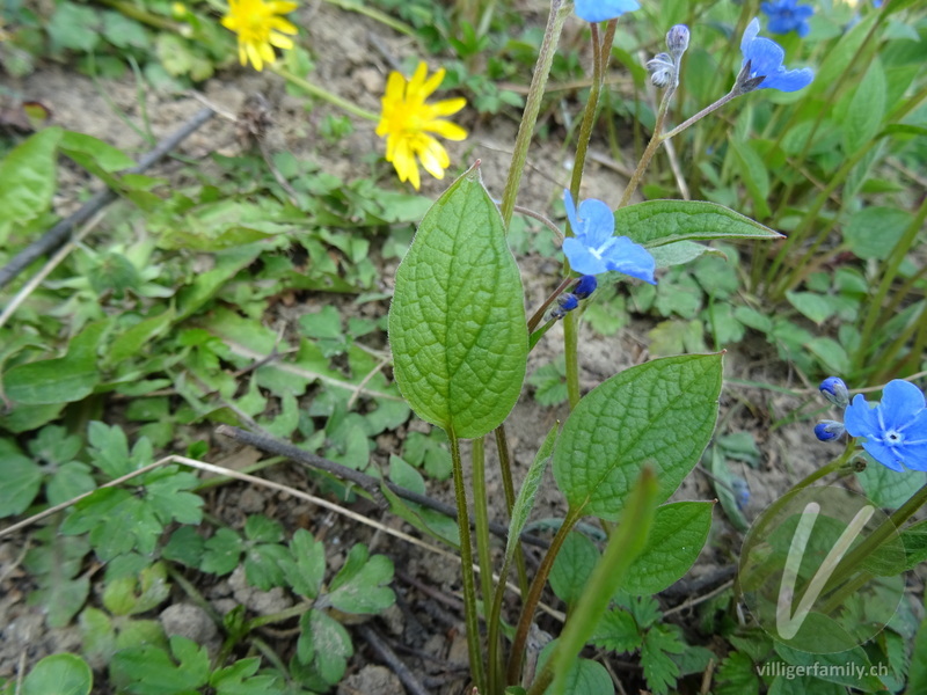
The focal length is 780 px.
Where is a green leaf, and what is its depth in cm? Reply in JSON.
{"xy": [459, 315], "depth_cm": 12.6}
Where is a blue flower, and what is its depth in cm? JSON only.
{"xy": [603, 243], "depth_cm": 12.7}
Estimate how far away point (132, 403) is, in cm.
18.9
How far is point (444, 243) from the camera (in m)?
0.124
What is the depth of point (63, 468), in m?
0.171
